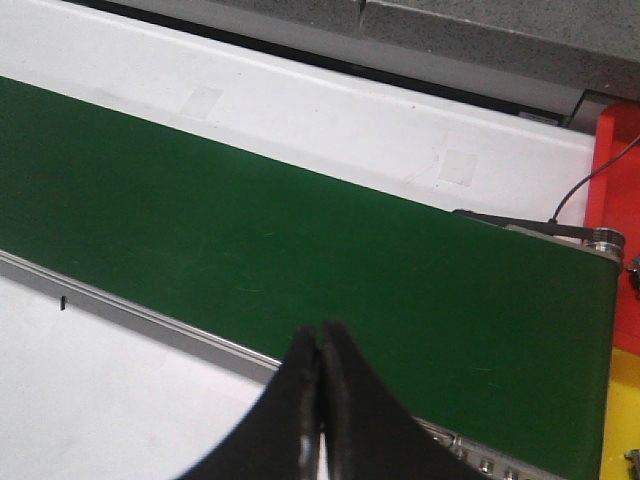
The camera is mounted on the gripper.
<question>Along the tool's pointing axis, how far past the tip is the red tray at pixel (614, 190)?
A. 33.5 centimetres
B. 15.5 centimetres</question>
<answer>A. 33.5 centimetres</answer>
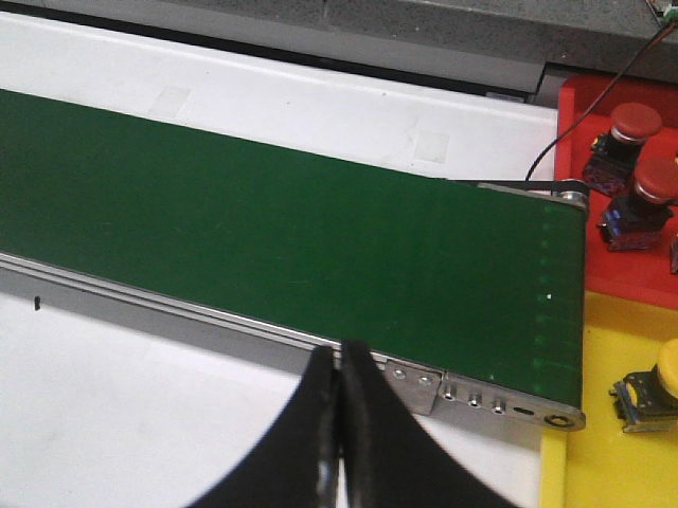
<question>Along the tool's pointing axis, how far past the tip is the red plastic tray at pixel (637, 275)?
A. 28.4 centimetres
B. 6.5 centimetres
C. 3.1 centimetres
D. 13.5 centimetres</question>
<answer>A. 28.4 centimetres</answer>
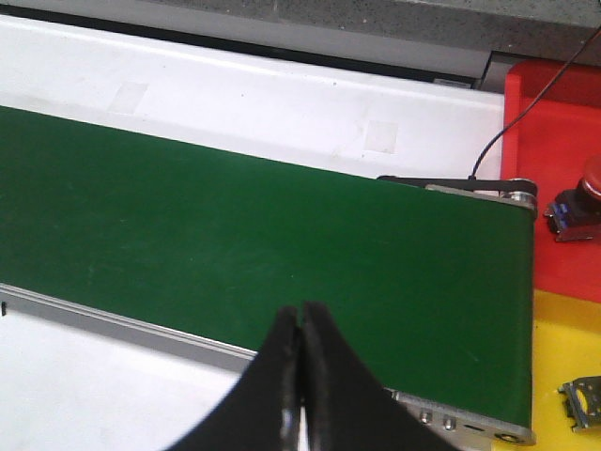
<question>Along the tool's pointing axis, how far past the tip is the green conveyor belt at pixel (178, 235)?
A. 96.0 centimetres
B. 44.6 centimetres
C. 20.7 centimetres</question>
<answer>C. 20.7 centimetres</answer>
